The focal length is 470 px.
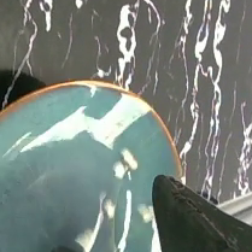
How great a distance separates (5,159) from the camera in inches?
10.43

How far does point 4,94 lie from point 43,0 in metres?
0.067

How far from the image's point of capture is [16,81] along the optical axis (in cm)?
29.0

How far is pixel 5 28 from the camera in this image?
0.276 meters

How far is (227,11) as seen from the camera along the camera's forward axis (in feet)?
1.706

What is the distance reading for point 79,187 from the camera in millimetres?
331

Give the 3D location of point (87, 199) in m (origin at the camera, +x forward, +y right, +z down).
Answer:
(0.342, -0.029, 0.053)

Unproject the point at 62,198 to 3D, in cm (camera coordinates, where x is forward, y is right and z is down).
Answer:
(32.0, -4.4, 4.9)

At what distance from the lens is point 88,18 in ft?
1.107

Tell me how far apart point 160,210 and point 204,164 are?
404 millimetres

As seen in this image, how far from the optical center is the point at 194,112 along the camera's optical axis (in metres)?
0.498

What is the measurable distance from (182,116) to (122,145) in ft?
0.463

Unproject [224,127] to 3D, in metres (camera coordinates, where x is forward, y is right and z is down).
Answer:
(0.564, 0.113, 0.001)

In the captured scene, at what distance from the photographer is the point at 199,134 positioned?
0.514 metres

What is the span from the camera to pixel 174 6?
430mm

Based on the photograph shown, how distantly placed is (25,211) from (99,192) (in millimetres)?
73

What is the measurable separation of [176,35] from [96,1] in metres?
0.121
